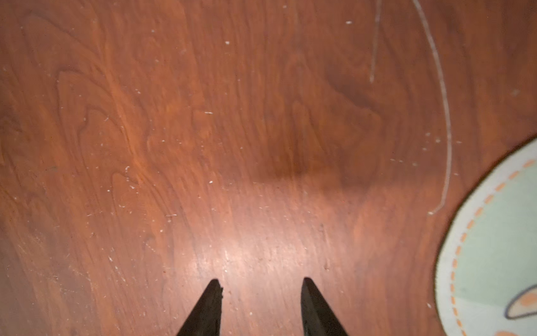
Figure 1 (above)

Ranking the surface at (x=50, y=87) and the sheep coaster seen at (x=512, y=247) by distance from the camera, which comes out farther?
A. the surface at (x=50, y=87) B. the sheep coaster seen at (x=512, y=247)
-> A
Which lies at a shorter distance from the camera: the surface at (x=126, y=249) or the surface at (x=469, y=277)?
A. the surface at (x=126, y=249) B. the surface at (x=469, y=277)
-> B
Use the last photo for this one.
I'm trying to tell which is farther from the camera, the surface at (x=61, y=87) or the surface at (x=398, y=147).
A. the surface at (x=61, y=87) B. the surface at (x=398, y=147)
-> A
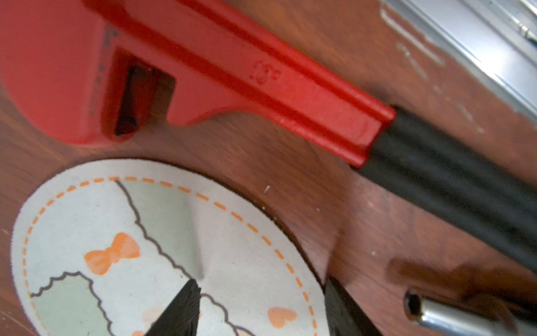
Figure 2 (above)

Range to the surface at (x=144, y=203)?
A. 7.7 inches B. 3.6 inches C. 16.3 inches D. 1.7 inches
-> B
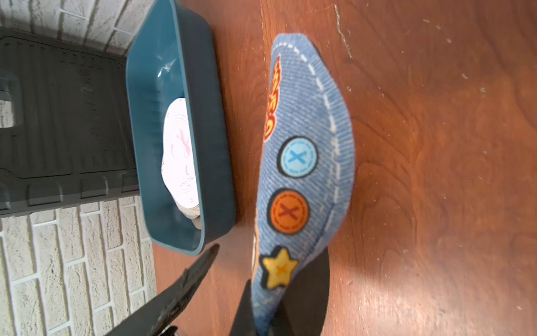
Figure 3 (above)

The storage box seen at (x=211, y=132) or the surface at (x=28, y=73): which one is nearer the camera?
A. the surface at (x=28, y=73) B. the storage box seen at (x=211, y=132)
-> B
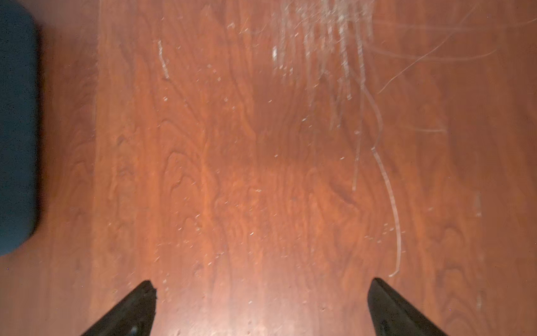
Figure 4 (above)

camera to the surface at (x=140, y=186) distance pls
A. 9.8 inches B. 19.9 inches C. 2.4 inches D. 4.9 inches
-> A
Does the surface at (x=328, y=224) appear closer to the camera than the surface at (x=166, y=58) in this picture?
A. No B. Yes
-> B
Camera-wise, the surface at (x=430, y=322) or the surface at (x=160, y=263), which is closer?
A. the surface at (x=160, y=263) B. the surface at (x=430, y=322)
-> B
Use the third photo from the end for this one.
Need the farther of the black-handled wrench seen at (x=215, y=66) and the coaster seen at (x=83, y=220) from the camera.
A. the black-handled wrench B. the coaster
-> B
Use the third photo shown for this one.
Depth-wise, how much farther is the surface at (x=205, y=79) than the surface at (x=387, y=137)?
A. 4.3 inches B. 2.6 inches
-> A
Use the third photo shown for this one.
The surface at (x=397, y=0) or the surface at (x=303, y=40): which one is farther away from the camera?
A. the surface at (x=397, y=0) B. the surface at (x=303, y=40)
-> A
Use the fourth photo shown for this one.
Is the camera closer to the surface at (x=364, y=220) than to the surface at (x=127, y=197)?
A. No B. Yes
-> B
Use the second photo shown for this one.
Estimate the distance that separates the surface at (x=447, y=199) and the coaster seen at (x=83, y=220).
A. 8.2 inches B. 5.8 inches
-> B
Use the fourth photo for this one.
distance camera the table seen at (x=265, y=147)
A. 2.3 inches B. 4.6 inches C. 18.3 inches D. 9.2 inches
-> D
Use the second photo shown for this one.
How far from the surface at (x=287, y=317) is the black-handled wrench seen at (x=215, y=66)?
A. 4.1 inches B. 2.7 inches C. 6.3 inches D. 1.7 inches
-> A
